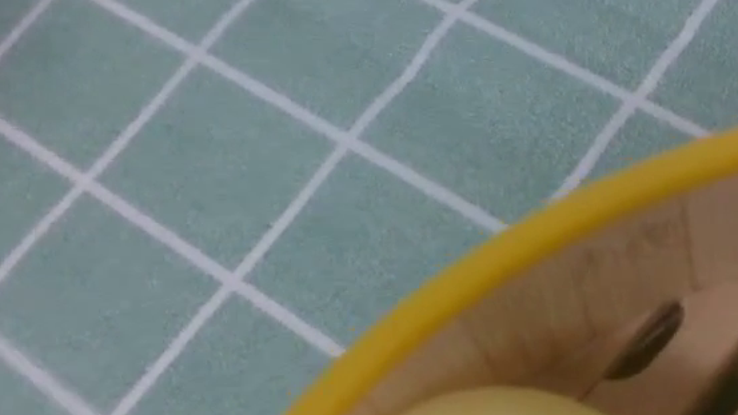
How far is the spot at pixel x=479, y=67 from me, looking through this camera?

9.5 in

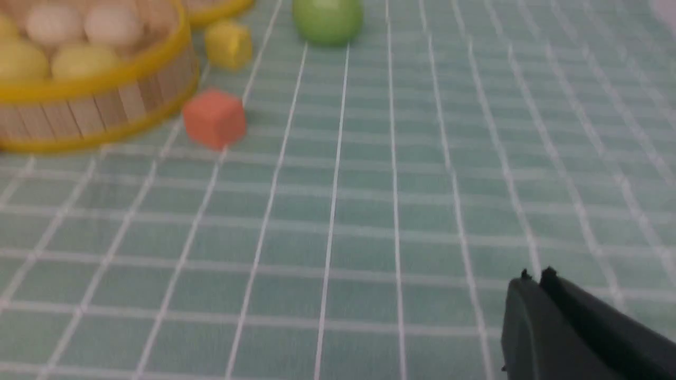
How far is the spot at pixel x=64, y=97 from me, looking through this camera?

14.7 in

